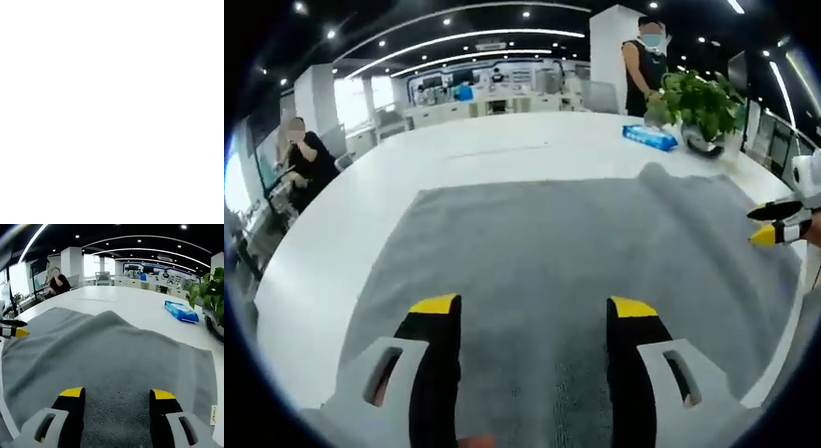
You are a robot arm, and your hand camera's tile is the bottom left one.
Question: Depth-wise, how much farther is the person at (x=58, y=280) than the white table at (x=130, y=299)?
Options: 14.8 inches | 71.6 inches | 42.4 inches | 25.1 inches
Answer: 42.4 inches

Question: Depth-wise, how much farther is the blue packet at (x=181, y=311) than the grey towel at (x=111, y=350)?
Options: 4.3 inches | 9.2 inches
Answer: 4.3 inches

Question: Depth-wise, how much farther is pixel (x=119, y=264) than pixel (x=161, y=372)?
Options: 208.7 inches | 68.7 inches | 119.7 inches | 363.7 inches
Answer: 208.7 inches

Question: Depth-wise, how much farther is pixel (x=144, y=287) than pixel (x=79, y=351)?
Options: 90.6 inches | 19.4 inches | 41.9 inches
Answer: 90.6 inches

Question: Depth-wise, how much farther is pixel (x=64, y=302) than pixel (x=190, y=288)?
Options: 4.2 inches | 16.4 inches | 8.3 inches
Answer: 8.3 inches

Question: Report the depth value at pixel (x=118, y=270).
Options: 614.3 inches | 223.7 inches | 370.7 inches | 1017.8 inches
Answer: 223.7 inches

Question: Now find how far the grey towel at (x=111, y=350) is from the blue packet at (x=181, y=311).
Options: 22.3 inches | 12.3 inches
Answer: 12.3 inches

